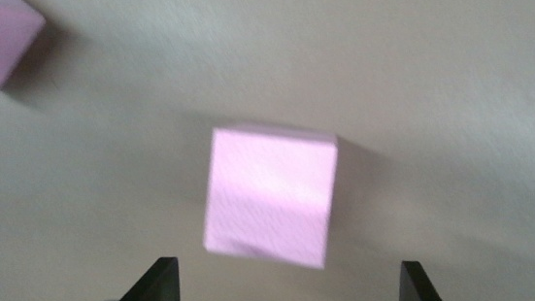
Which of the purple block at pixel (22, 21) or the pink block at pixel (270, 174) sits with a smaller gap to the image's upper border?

the purple block

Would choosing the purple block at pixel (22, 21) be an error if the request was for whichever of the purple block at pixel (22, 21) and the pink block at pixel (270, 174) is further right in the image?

yes

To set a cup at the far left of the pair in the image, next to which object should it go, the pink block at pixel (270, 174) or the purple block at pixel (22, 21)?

the purple block

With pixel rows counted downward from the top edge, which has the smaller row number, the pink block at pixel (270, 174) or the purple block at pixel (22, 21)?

the purple block

